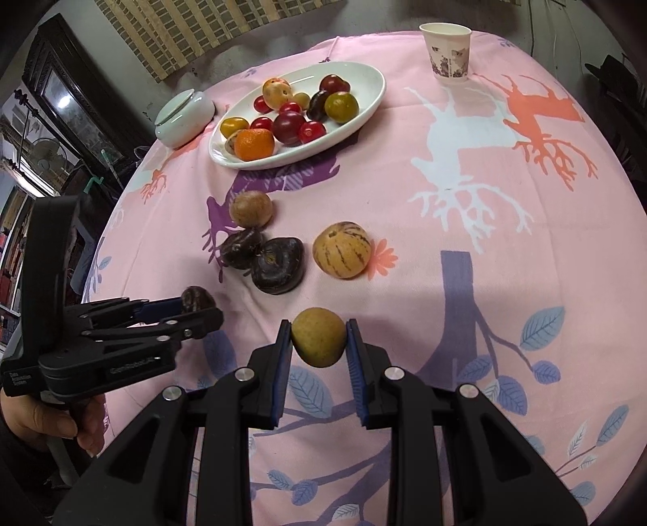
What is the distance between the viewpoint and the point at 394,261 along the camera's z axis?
0.596 feet

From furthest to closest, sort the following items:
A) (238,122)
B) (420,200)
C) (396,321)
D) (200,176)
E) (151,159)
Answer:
(151,159) → (200,176) → (238,122) → (420,200) → (396,321)

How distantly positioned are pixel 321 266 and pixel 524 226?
168mm

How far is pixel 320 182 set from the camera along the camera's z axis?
0.237 metres

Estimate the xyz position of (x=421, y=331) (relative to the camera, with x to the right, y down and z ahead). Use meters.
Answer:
(0.069, 0.045, 0.156)

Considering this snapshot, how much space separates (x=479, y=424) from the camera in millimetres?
49

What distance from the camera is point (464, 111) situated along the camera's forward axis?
21.1cm

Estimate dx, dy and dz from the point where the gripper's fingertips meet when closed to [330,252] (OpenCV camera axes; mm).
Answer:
(5, -45, 38)

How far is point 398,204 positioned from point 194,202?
263mm

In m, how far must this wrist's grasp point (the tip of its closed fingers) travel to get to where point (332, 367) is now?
0.052

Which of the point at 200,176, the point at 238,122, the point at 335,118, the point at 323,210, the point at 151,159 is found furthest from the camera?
the point at 151,159

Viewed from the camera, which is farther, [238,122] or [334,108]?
[238,122]

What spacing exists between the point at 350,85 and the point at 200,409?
355 mm

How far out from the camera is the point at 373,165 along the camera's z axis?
22.5 centimetres

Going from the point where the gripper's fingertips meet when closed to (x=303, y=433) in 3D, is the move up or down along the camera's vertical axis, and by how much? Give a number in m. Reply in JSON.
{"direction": "down", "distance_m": 0.086}

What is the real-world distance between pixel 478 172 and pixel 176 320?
272mm

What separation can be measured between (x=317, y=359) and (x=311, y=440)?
3.56 inches

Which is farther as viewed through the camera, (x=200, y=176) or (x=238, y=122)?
(x=200, y=176)

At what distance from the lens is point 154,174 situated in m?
0.410

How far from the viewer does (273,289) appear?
0.626 feet

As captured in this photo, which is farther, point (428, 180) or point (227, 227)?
point (227, 227)

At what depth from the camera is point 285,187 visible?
0.823 feet

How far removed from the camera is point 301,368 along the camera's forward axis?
0.563 feet

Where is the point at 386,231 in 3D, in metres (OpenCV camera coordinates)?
(0.053, -0.027, 0.194)

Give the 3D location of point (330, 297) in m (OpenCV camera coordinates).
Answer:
(0.008, 0.025, 0.188)

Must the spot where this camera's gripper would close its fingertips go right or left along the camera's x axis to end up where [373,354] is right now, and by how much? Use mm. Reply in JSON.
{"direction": "right", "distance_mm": 19}

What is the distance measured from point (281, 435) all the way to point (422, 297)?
0.147m
